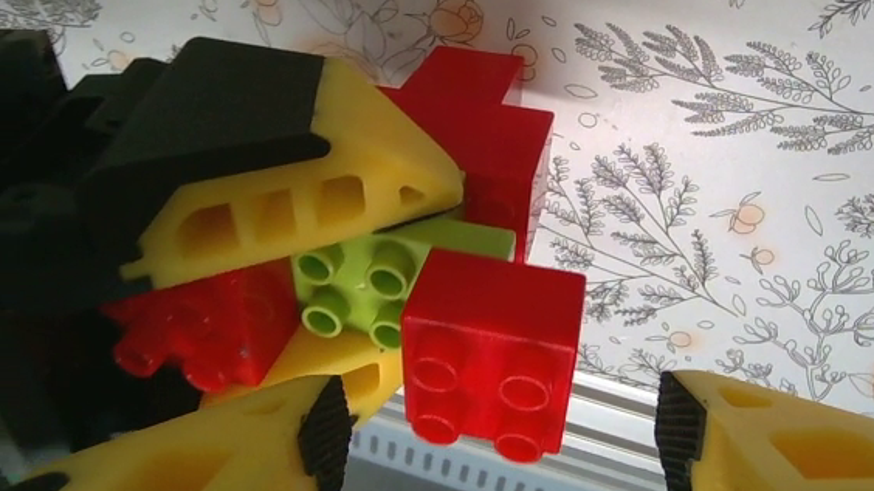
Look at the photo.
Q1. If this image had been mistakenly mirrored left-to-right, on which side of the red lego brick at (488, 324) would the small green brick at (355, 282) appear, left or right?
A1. right

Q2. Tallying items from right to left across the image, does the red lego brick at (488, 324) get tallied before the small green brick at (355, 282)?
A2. yes

